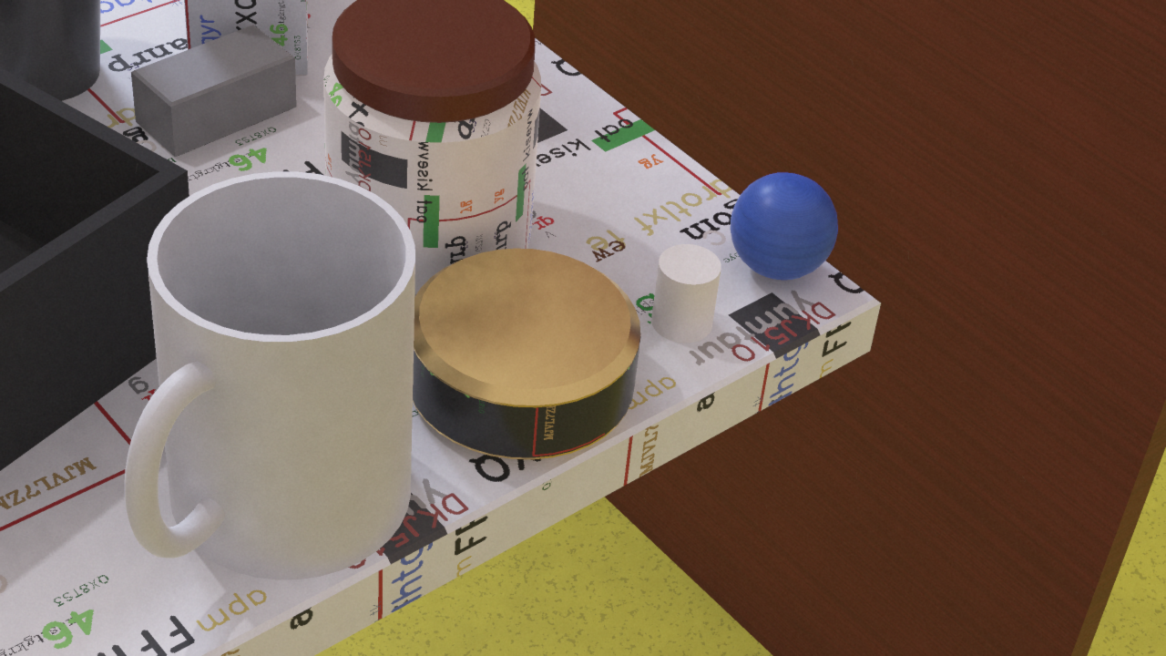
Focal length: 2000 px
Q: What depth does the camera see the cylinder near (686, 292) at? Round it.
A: 76 centimetres.
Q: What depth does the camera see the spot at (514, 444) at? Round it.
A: 71 centimetres.
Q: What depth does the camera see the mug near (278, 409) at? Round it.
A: 62 centimetres.
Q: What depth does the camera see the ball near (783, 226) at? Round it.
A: 78 centimetres.
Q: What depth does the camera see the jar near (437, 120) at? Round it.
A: 72 centimetres.
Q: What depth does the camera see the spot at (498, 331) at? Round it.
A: 72 centimetres.
